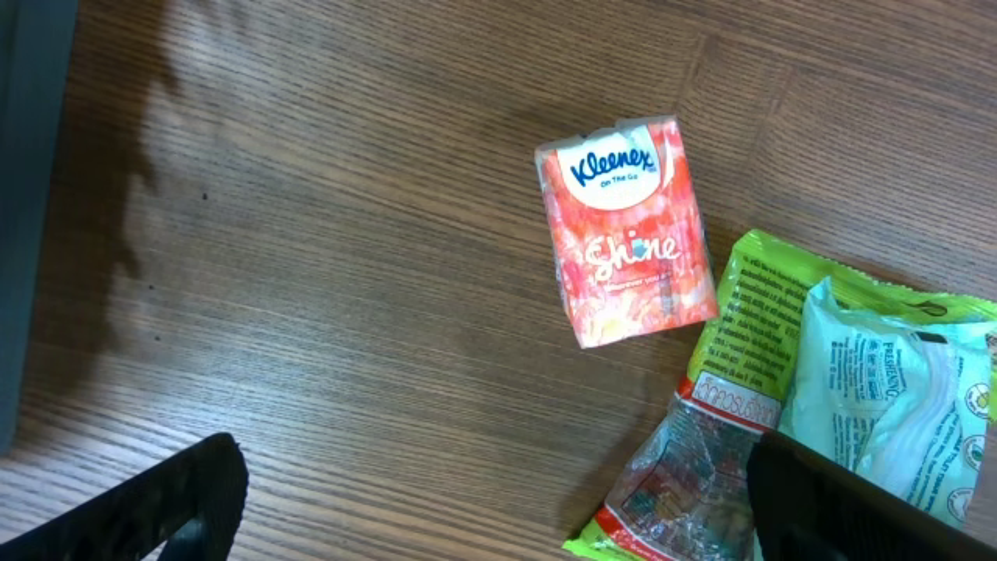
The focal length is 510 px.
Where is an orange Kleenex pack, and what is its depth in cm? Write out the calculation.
Pixel: (634, 279)
Endpoints: (601, 129), (649, 332)
Apparent span = √((649 − 601)² + (332 − 129)²) = 209 px
Physical span ≈ 7.5 cm
Depth = focal length × physical span / apparent span = 510 × 7.5 / 209 = 18.3 cm
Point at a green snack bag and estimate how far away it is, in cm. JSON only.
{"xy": [673, 515], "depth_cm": 21.5}
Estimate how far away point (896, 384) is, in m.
0.18
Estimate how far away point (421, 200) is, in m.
0.20
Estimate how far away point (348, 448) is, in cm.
22.9
